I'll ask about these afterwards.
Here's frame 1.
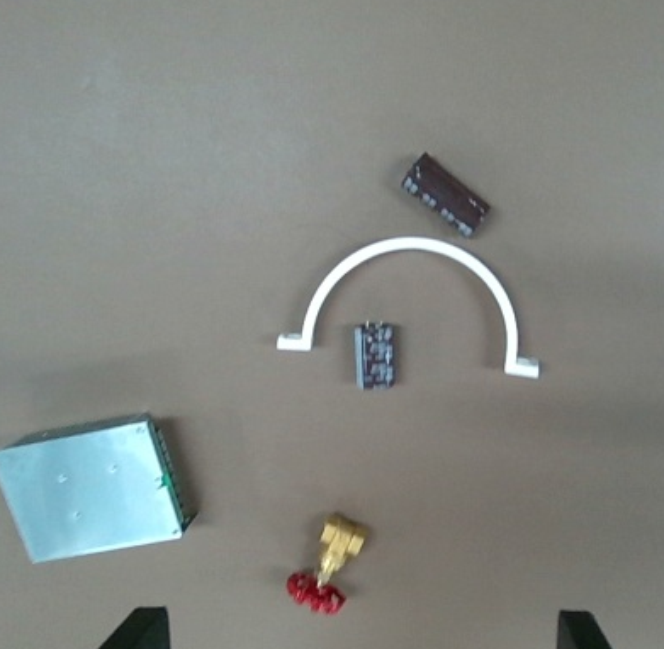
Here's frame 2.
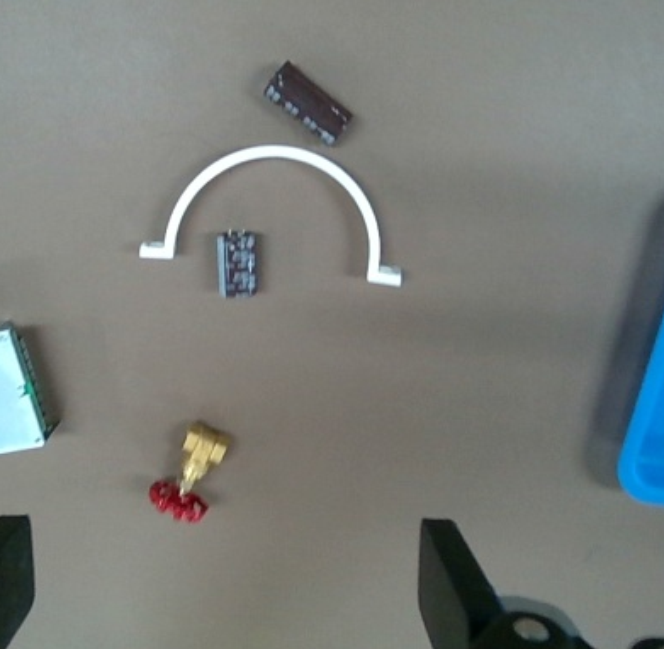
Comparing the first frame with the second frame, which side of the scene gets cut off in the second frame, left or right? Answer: left
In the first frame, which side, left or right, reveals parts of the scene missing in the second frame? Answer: left
